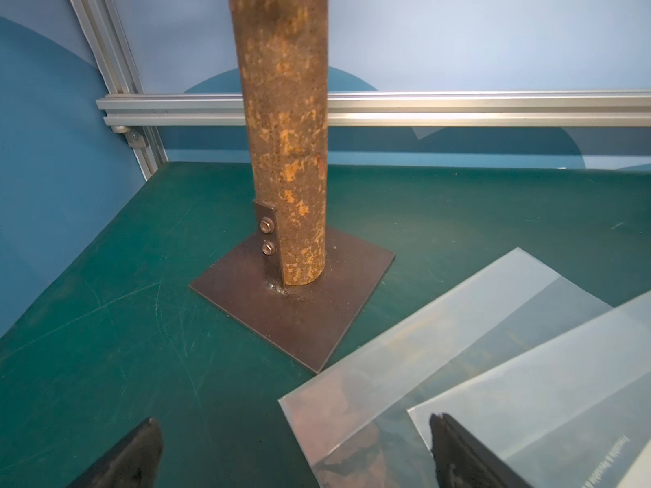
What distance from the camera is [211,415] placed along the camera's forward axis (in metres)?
0.161

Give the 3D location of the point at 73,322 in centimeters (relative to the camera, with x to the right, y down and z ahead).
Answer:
(-21.2, 6.2, 20.4)

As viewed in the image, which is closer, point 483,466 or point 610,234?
point 483,466

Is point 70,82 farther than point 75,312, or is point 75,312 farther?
point 70,82

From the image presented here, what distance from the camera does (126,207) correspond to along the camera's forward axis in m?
0.318

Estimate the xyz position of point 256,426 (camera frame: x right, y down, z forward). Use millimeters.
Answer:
(-42, 105, 158)

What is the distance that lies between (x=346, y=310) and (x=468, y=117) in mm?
272

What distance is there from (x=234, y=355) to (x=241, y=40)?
7.03 inches

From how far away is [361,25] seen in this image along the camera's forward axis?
34.2 cm

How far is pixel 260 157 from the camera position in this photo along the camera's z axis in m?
0.166

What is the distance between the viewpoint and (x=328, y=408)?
0.167 metres

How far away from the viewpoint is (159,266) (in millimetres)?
249

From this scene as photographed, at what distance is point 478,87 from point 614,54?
0.137 metres

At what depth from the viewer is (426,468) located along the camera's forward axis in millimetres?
148

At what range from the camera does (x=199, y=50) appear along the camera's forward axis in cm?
35.0

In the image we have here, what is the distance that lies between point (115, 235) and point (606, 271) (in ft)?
1.559

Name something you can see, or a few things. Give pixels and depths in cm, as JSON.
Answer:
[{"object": "bolted bracket", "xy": [268, 237], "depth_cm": 20.0}, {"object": "square plate", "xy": [291, 321], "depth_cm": 21.0}]

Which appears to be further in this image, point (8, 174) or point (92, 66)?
point (92, 66)
